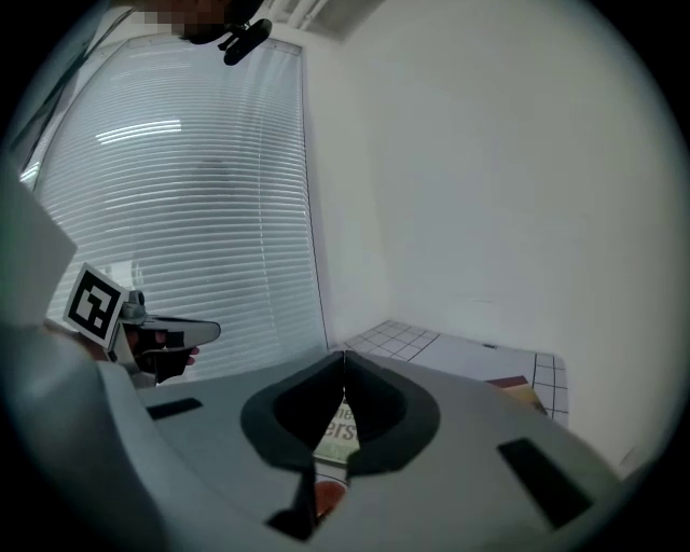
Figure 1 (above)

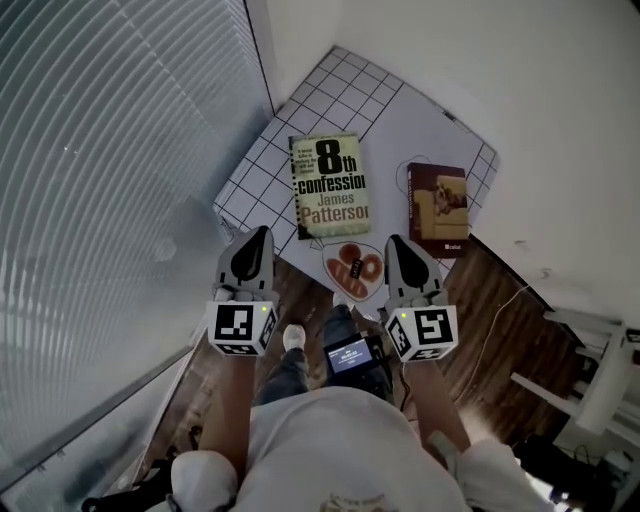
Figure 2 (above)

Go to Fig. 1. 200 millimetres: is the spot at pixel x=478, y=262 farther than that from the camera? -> Yes.
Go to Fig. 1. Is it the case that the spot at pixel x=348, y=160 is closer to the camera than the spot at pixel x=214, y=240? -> No.
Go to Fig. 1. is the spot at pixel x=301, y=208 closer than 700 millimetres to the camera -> Yes.
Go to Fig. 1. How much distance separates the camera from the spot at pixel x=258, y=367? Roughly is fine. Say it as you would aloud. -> Four hundred fourteen millimetres.
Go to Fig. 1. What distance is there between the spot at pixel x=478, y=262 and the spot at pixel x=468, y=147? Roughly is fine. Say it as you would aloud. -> Three hundred twenty-eight millimetres.
